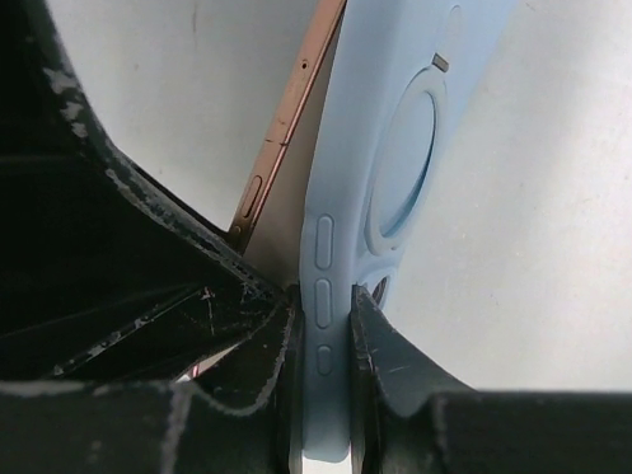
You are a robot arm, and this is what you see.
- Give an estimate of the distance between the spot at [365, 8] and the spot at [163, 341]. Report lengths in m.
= 0.080
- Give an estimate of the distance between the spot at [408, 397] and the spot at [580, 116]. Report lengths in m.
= 0.138
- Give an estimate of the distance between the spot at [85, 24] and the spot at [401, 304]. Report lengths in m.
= 0.155
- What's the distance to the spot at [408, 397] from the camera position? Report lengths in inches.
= 2.8
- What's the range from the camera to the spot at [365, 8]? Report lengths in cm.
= 9.6
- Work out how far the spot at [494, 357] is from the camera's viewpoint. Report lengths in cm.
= 18.6
